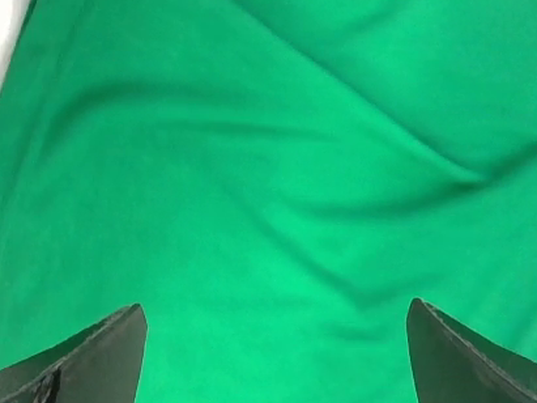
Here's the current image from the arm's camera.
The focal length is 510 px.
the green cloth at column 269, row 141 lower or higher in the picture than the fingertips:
Higher.
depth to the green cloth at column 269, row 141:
11 inches.
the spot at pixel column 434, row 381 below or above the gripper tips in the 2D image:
Below.
